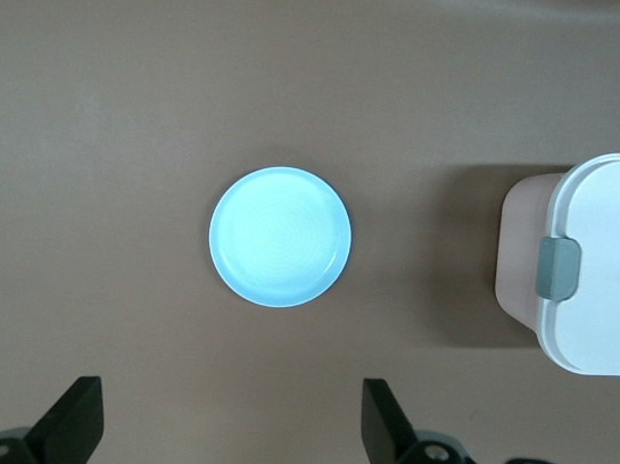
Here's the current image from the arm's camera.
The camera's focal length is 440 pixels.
Width-wise, the pale blue plate comes in at 0.186 metres.
The depth of the pale blue plate is 0.590 metres.
